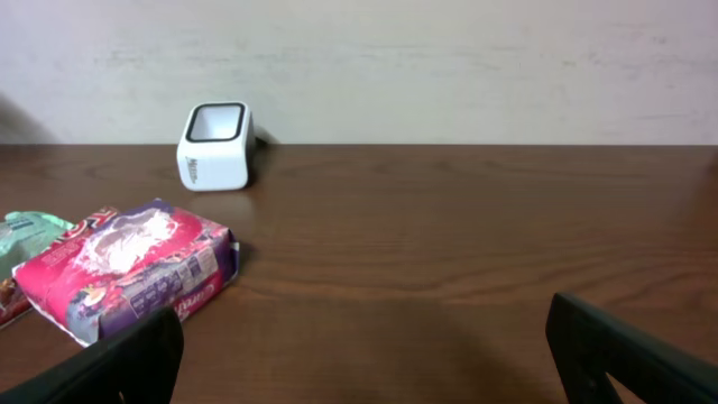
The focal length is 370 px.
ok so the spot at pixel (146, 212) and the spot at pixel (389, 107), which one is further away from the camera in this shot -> spot at pixel (389, 107)
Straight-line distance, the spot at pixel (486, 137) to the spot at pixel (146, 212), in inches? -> 19.6
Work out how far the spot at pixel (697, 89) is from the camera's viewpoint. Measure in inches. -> 21.4
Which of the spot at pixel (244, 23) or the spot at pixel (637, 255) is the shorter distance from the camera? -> spot at pixel (637, 255)
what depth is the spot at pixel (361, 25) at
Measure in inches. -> 20.3
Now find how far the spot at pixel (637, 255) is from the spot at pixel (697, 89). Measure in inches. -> 14.5
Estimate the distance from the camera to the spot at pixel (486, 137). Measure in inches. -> 23.5
